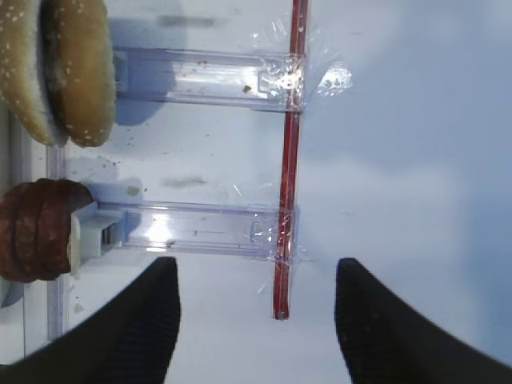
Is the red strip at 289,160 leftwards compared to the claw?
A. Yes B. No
B
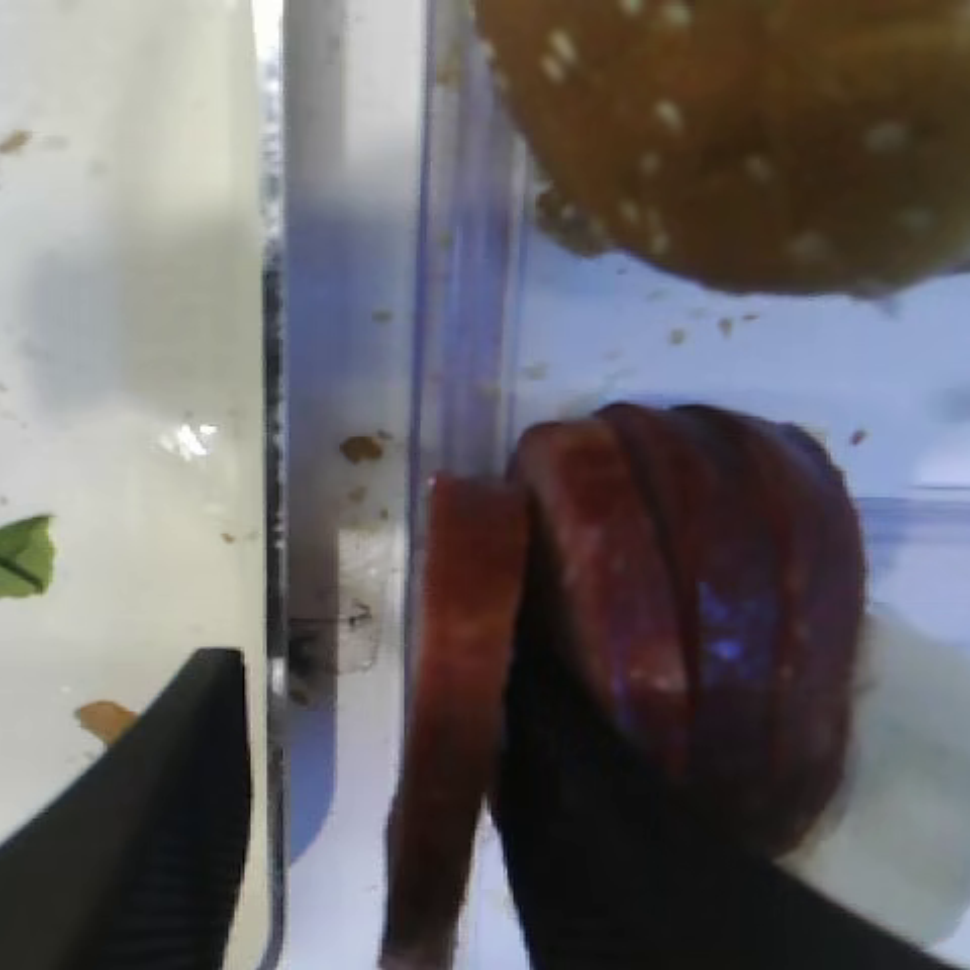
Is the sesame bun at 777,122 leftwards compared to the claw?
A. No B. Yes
A
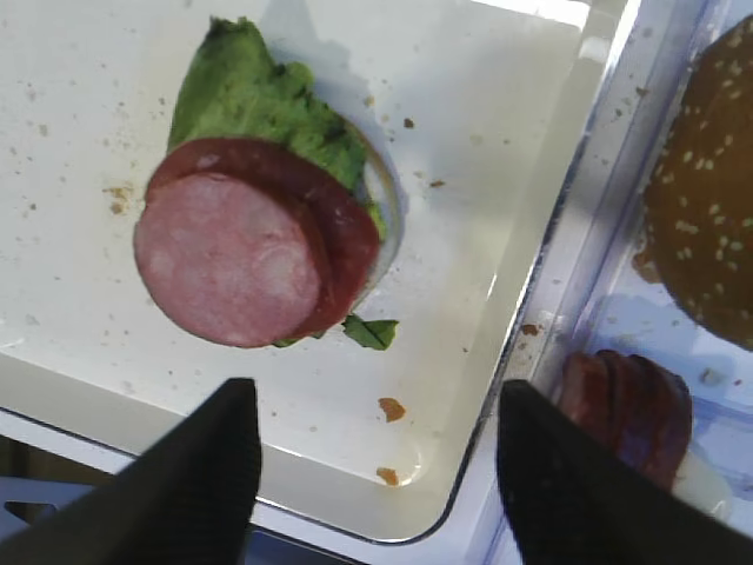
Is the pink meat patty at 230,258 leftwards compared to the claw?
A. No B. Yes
B
